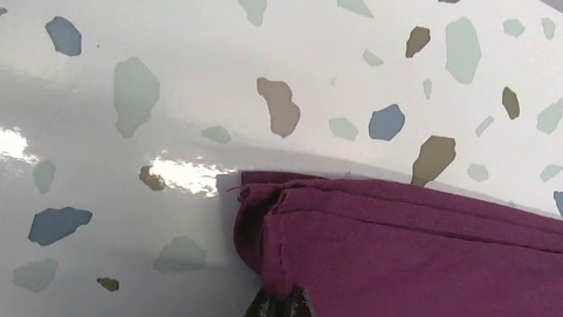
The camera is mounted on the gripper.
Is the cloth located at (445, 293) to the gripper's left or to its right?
right
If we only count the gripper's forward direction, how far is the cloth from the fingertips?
~16 mm
